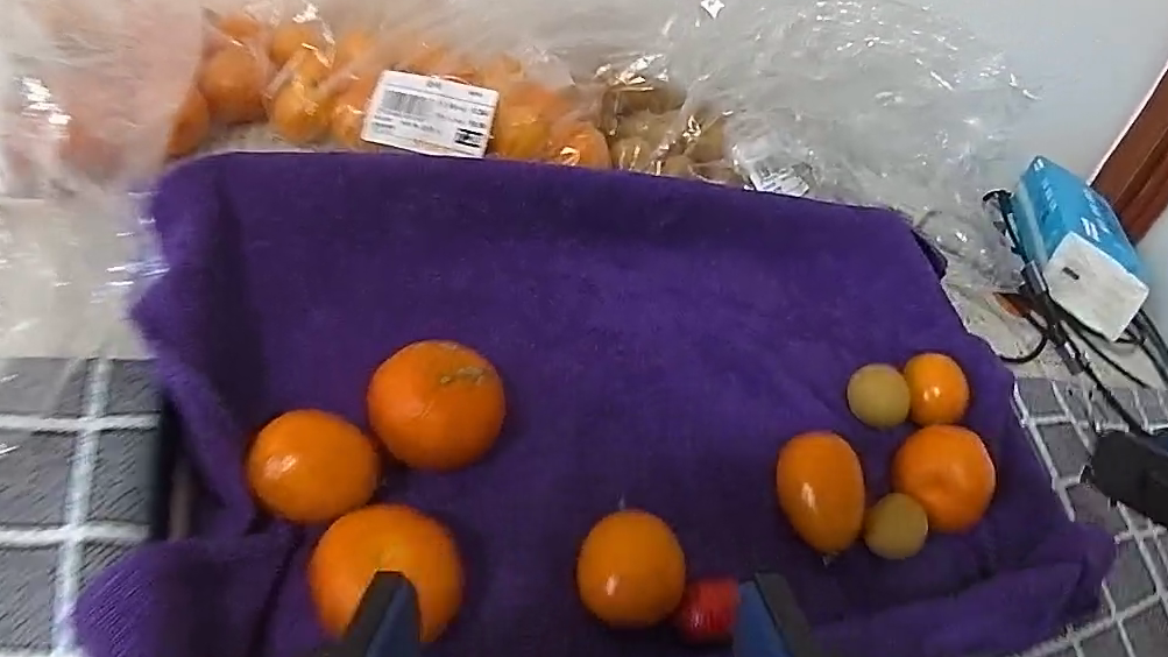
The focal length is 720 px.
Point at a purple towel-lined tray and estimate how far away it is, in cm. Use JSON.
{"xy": [663, 331], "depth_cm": 28.8}
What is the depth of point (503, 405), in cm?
22.1
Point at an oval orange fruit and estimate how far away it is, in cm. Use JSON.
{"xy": [386, 536], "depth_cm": 17.4}
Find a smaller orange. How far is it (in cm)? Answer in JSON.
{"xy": [631, 563], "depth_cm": 19.5}
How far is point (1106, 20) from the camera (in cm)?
40.6
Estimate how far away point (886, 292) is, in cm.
33.4
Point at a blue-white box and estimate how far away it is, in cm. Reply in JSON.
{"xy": [1070, 231], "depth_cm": 40.4}
